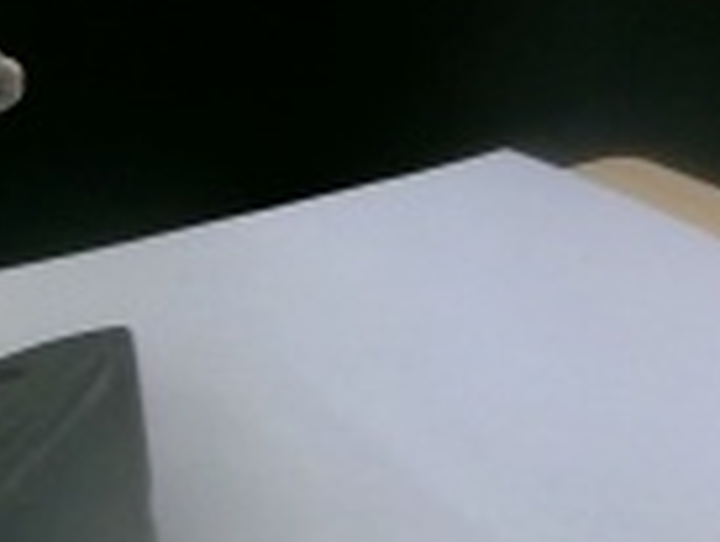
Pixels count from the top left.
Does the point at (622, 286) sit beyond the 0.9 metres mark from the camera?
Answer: No
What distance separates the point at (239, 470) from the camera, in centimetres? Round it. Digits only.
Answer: 42
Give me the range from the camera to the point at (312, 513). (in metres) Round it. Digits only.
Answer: 0.40
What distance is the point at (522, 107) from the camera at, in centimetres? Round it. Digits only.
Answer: 116
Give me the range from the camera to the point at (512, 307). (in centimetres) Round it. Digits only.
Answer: 53
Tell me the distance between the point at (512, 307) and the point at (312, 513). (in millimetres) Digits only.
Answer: 170
